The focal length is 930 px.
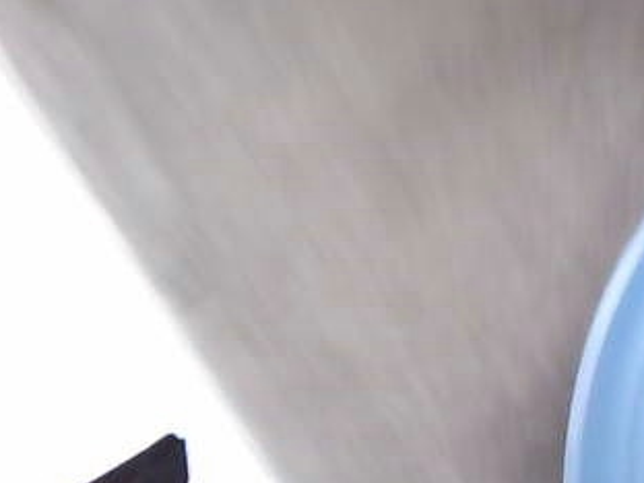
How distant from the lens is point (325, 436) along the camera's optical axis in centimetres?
21.9

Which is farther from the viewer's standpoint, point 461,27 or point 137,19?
point 137,19

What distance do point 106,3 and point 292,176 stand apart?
0.217 ft

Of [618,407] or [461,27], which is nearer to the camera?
[618,407]

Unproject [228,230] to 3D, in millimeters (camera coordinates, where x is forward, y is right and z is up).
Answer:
(231, -22, 3)

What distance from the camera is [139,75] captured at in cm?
24.1

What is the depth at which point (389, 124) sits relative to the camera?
0.225 metres

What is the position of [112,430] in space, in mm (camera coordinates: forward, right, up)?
(232, -49, -45)

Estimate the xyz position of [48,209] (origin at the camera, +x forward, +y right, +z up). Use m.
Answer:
(0.243, -0.066, 0.008)

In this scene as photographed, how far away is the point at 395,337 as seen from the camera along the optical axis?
218 millimetres

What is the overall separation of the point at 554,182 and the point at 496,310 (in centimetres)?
3.3

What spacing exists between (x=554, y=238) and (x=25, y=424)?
0.134 m

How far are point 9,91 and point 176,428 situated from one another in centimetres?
9.5

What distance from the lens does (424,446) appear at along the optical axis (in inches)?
8.38

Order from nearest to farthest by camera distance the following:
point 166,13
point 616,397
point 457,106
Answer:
point 616,397 → point 457,106 → point 166,13

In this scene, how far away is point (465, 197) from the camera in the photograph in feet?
0.714

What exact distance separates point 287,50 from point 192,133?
3.1 centimetres

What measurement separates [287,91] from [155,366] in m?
0.073

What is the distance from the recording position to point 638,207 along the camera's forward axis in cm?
20.7

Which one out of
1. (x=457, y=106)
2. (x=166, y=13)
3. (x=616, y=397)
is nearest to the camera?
(x=616, y=397)

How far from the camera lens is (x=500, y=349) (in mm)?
211

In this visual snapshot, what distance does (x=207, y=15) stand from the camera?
0.239 meters

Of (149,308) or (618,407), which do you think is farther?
(149,308)
